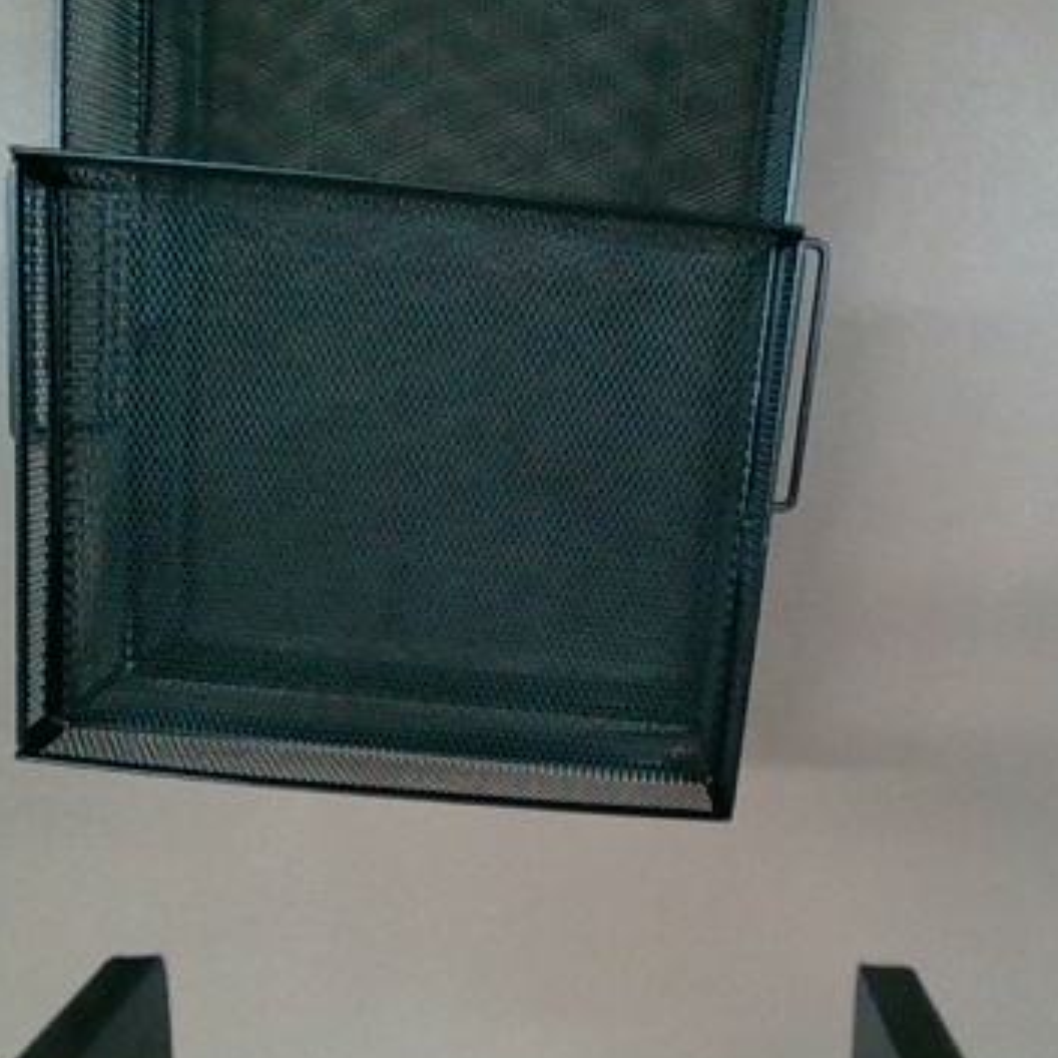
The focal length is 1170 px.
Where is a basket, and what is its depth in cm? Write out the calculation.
Pixel: (416, 272)
Edge pixels: (16, 283), (794, 347)
Span in pixels = √((794 − 16)² + (347 − 283)²) = 781 px
Real span ≈ 25.3 cm
Distance = focal length × real span ÷ span in pixels = 1170 × 25.3 ÷ 781 = 37.9 cm
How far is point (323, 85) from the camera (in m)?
0.49
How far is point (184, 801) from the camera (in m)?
0.55
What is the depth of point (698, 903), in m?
0.57
